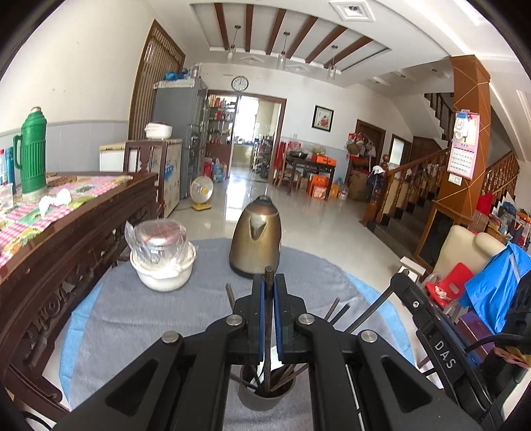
Query: If only the left half of the picture were kept, would the part of the blue cloth @ (x=391, y=315) be cropped out?
Result: yes
Query: Sorting detections by x descending, would the blue cloth @ (x=391, y=315) come after or before an object sitting exactly at the image centre?
Result: before
